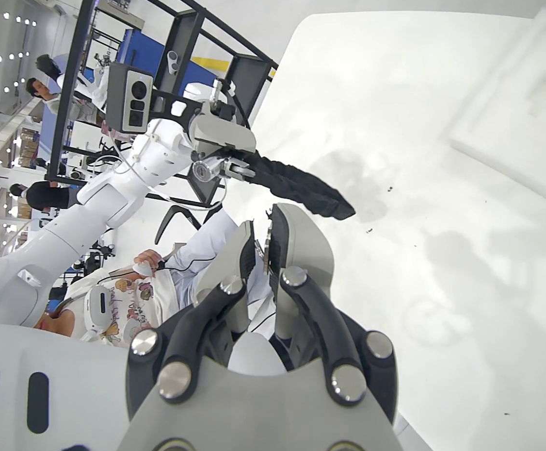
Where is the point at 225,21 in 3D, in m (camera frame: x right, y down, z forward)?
(-0.538, -2.270, 2.406)

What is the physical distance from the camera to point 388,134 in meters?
0.425

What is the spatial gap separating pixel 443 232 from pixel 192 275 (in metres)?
0.874

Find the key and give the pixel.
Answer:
[261, 251]

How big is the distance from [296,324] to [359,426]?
0.129 ft

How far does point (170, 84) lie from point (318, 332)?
1.168 meters

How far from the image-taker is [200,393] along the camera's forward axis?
0.054 meters

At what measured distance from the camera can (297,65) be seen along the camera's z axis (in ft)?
1.986

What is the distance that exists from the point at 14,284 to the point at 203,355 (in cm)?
53.6

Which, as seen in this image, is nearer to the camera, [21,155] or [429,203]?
[429,203]

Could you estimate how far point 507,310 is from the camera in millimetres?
288

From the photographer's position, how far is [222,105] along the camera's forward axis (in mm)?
245

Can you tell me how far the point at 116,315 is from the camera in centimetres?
76.0

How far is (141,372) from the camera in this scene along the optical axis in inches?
2.51

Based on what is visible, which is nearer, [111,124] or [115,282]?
[111,124]

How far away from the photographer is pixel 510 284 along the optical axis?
11.40 inches

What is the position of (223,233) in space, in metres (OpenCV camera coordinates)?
(-0.199, 0.032, 0.897)

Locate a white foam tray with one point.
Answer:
(525,100)

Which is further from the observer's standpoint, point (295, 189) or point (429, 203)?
point (429, 203)
